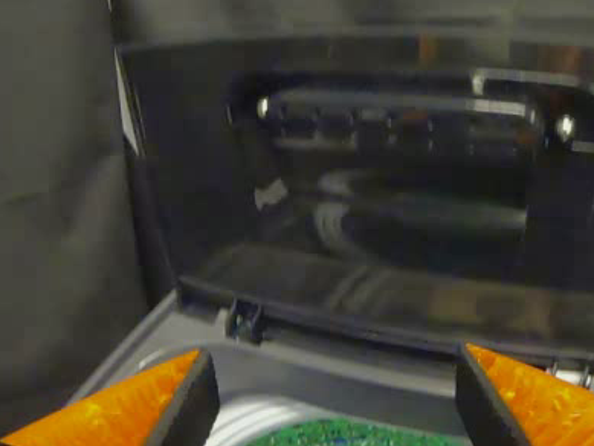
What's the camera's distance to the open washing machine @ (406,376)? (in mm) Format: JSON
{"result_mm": 307}
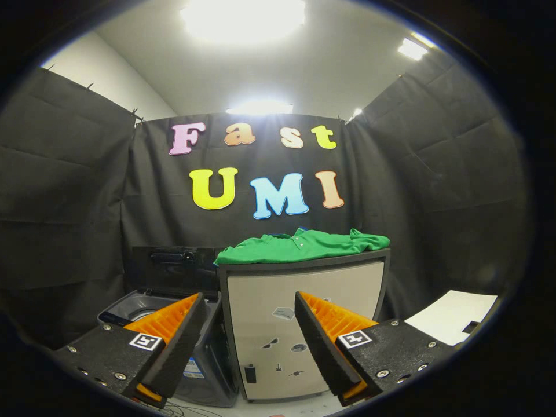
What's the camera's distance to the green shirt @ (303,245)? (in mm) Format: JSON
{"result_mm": 506}
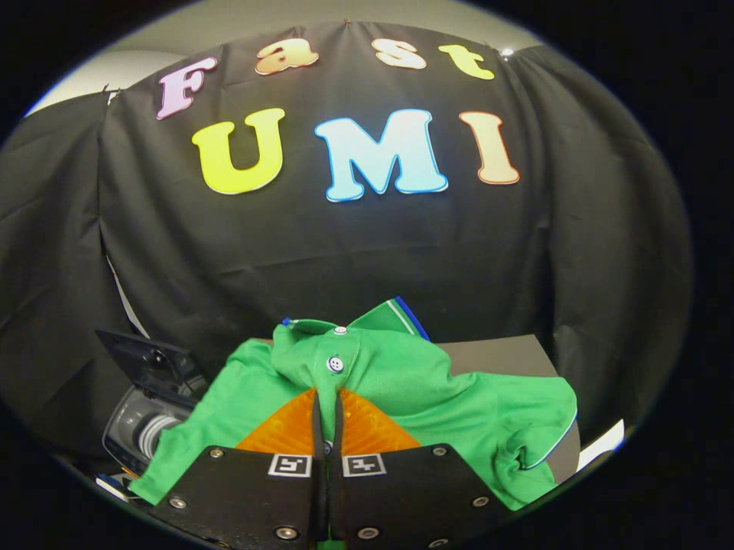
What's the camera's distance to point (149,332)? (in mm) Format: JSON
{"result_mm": 723}
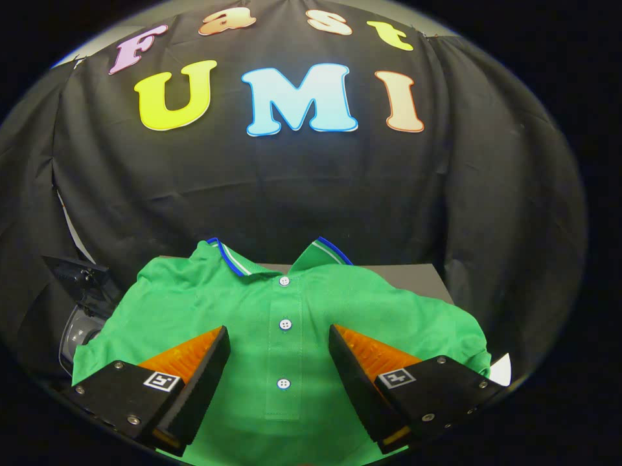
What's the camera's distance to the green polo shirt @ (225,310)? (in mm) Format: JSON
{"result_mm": 158}
